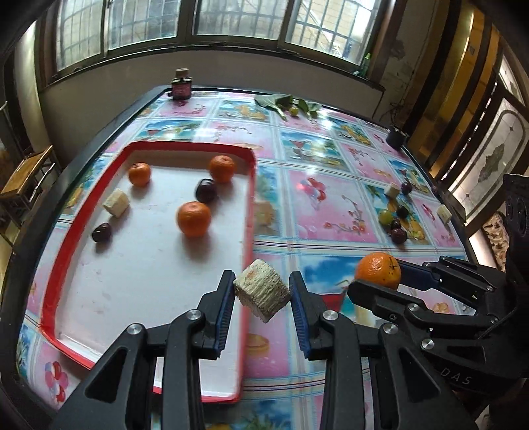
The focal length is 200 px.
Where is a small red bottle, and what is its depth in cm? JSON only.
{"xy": [182, 81], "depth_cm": 42.2}
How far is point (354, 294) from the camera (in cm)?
12.2
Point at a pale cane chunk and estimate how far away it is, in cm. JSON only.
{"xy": [261, 290], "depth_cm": 10.0}
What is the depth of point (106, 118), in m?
1.04
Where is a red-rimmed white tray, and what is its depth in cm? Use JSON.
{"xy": [151, 274], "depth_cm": 17.7}
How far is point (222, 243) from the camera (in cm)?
21.3
